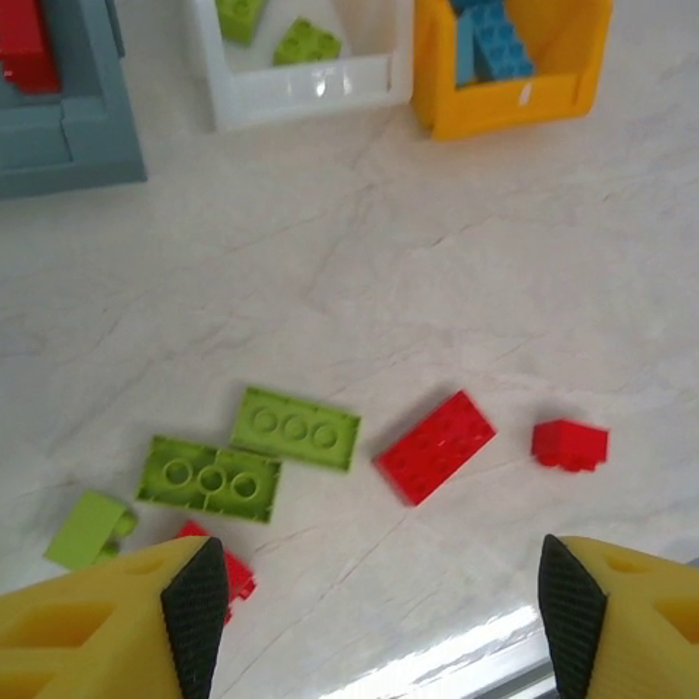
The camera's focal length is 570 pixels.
how far forward must the claw go to be level with the long red brick @ <434, 447>
A) 18.6 cm
B) 13.2 cm
Answer:
A)
What's the approach distance from the fingertips to the small red brick @ <570, 444>?
A) 19.3 cm
B) 12.9 cm
C) 28.8 cm
Answer:
A)
Say whether the arm needs to shift left or right to align with the small red brick @ <570, 444>.
A) right
B) left
Answer:
A)
Which direction and how far sideways to align the fingertips with the long red brick @ <434, 447>?
A) right 3.0 cm
B) left 3.0 cm
Answer:
A)
